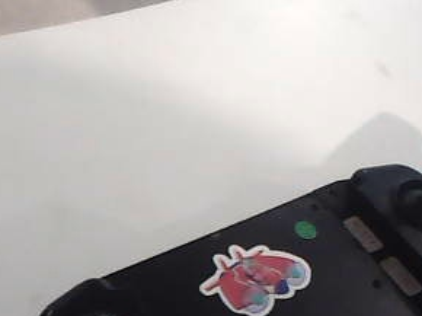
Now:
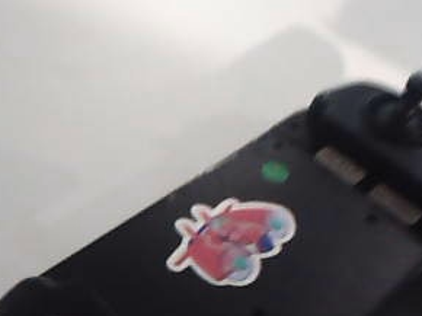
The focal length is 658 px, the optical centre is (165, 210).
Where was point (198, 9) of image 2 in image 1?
[274, 35]
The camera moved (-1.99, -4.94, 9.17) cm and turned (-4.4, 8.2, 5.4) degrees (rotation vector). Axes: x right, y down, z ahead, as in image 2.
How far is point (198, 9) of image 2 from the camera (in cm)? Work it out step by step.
Same point in image 1: (274, 35)
Lens distortion: small
With the camera's turn undone = (274, 35) rotated by (4.4, -8.2, -5.4) degrees = (161, -23)
Shift in x = 161 - 198 = -37 px
Pixels from centre = 161 - 165 = -4 px
Depth = (focal length * move right - pixels from centre * move ahead) / shift = (658 * (-1.99) - (-4) * 9.17) / (-37) = (-1309.42 - (-36.68)) / (-37) = -1272.74 / (-37) = 34.4 cm
